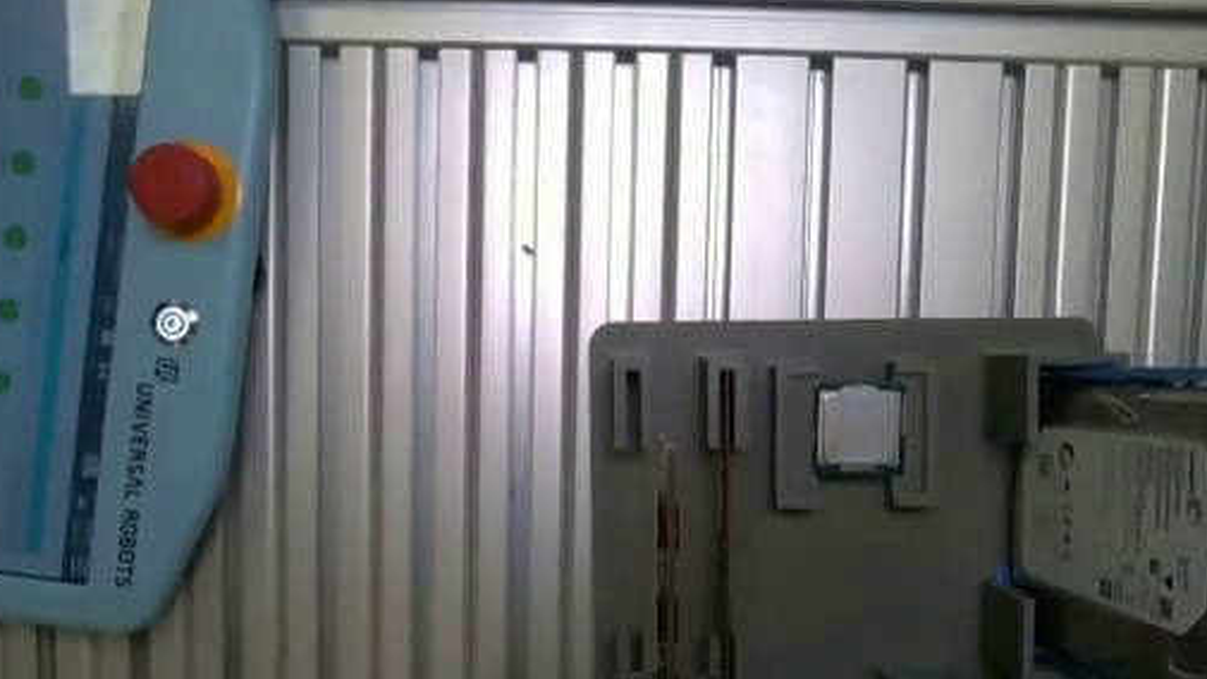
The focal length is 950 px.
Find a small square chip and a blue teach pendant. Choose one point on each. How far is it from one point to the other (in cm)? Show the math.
Small square chip: at (859, 426), depth ≈ 37.2 cm
Blue teach pendant: at (25, 290), depth ≈ 35.7 cm
Offset across the image ≈ 32.5 cm
Depth offset = 37.2 - 35.7 = 1.5 cm
Distance = √(offset across the image² + depth offset²) = √(32.5² + 1.5²) = 32.5 cm
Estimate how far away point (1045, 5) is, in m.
0.376
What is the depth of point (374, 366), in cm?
39.2
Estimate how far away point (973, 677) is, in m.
0.391
